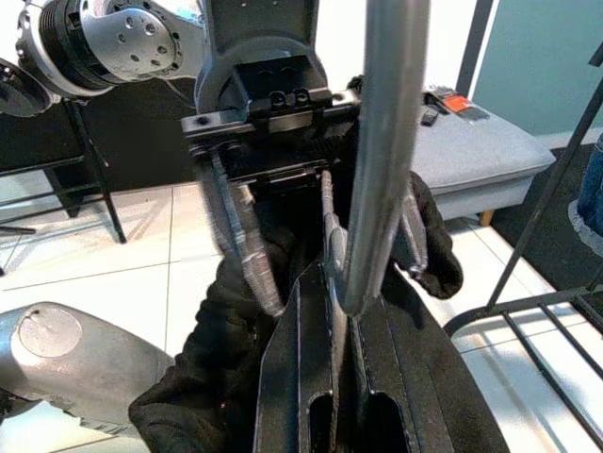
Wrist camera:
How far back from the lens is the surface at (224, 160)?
I'd estimate 143 millimetres.

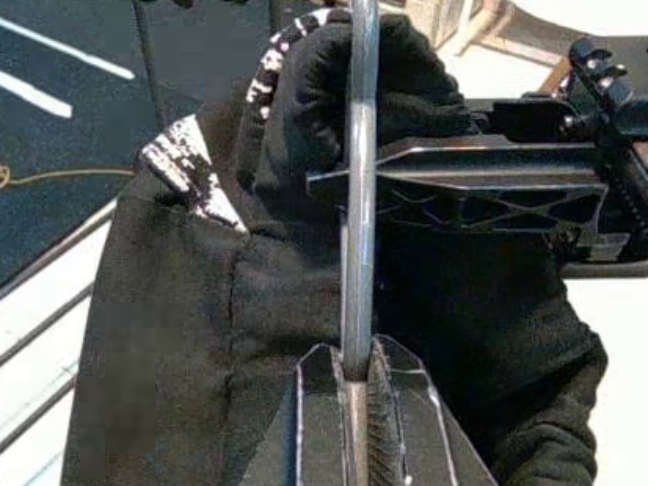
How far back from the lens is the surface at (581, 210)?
I'd estimate 153 millimetres.

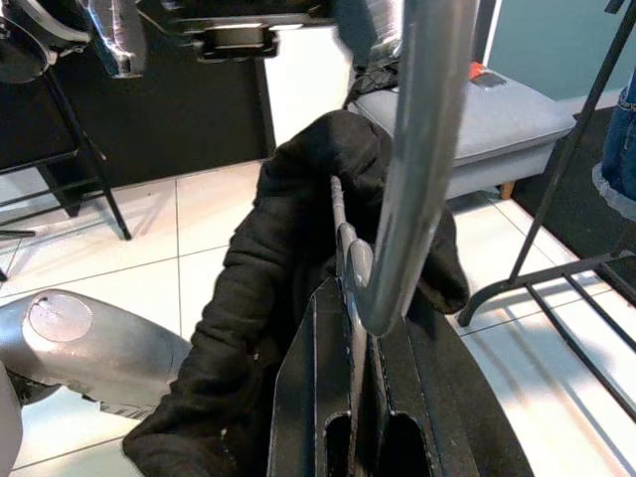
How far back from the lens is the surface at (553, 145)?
I'd estimate 1006 millimetres.

